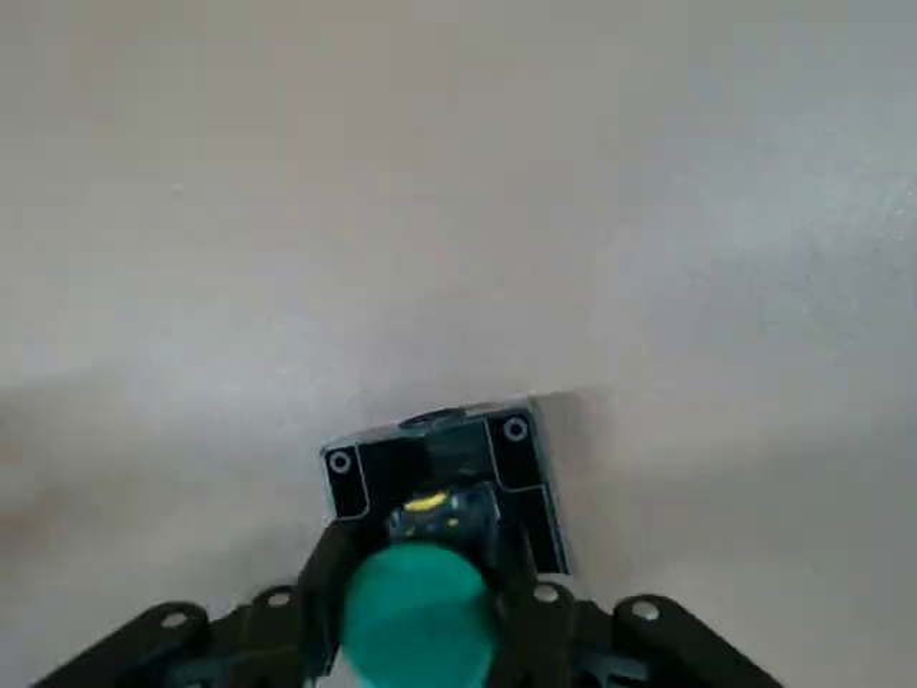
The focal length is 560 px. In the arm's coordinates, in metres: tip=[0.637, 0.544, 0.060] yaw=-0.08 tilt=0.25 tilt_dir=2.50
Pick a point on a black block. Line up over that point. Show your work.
Black block: at (533, 503)
Spot straight below the gripper: (429, 540)
Offset right in the picture: about 0.028 m
Offset up in the picture: about 0.007 m
Picture right, in the arm's axes = (cos(yaw), sin(yaw)) = (cos(-0.08), sin(-0.08)) = (0.997, -0.080)
Picture up, in the arm's axes = (-sin(yaw), cos(yaw)) = (0.080, 0.997)
Move = offset right * picture right + offset up * picture up = 0.028 * (0.997, -0.080) + 0.007 * (0.080, 0.997) = (0.028, 0.005) m
New position = tip + move = (0.637, 0.544) + (0.028, 0.005) = (0.665, 0.549) m
Distance to move = sqrt(0.028^2 + 0.005^2) = 0.028 m
Lined up before the move (within 0.02 m)? 0.028 >= 0.02, so no
